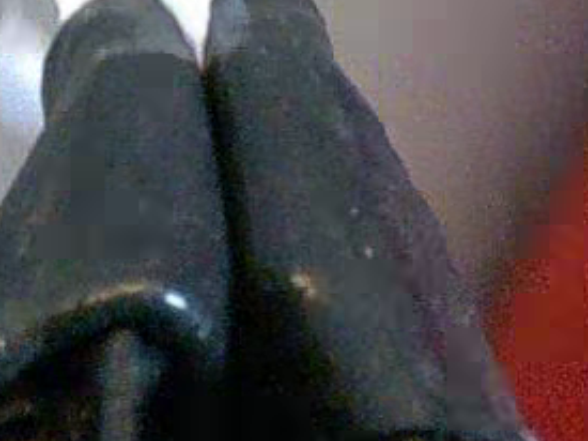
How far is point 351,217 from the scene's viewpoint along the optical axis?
0.198 feet

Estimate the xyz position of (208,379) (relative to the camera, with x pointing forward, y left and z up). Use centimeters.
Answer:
(5.9, 0.6, -1.1)

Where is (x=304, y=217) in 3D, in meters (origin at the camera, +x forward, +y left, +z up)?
(0.059, -0.001, 0.000)

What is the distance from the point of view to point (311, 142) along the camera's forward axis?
0.064 meters

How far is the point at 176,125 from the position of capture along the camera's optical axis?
61mm

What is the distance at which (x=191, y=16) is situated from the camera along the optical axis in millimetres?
81

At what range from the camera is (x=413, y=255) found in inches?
2.42

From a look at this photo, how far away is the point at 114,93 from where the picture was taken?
2.47 inches

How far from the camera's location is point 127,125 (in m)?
0.060

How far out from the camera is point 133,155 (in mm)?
58

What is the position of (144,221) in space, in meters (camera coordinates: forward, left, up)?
(0.056, 0.010, 0.000)

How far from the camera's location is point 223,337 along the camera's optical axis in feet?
0.190
